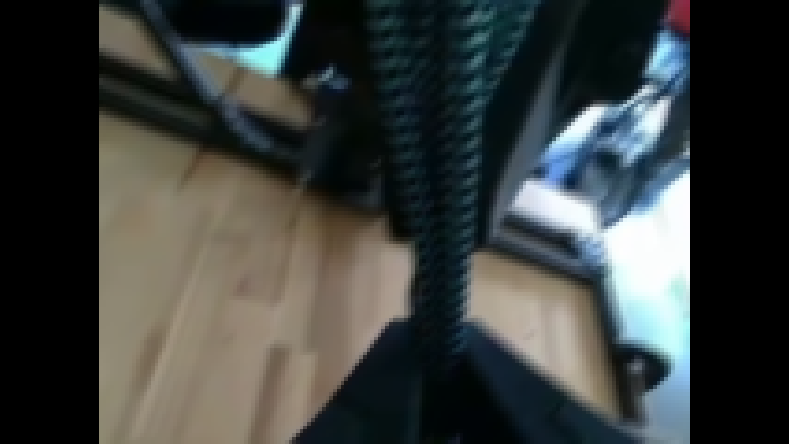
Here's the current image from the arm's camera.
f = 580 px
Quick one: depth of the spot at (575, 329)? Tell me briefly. About 728 millimetres from the camera.
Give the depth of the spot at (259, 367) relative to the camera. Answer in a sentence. It's 515 millimetres away.
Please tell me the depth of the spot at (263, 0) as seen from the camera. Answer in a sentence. I'd estimate 166 millimetres.
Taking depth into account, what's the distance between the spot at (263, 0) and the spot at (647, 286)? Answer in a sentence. My estimate is 2569 millimetres.
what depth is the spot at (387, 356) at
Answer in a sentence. The spot at (387, 356) sits about 87 millimetres away.
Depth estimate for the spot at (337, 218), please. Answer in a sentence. Its depth is about 679 millimetres.
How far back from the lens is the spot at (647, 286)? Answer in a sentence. I'd estimate 2459 millimetres.
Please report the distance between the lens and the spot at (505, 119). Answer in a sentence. I'd estimate 92 millimetres.
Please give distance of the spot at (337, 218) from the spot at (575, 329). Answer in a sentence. The distance is about 330 millimetres.
